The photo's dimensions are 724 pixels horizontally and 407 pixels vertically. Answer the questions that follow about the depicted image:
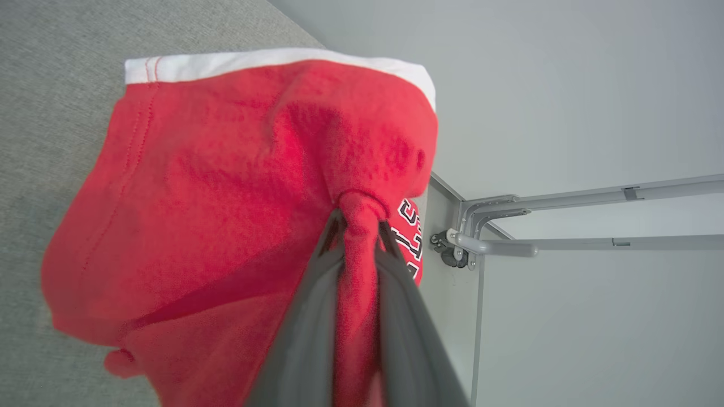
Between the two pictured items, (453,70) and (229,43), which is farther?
(453,70)

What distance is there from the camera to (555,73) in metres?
0.48

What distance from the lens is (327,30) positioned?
1.723ft

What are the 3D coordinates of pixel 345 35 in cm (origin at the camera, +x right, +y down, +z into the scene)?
(-2.6, -31.4, 52.6)

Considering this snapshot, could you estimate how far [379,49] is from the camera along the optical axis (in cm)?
53.6

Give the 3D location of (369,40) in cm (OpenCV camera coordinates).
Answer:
(1.8, -30.4, 52.4)

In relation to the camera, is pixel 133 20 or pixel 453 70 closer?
pixel 133 20

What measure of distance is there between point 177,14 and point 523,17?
479mm

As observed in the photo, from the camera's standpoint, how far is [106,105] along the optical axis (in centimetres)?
14.7

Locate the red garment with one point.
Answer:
[225,187]

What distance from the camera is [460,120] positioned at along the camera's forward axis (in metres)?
0.64

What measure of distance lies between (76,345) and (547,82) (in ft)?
2.21

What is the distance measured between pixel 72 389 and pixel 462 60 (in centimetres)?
62.7

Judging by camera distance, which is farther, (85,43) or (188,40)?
(188,40)

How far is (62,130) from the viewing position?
5.26 inches

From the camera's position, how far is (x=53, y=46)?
136mm

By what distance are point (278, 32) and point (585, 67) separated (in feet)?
1.70

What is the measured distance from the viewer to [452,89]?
58.3cm
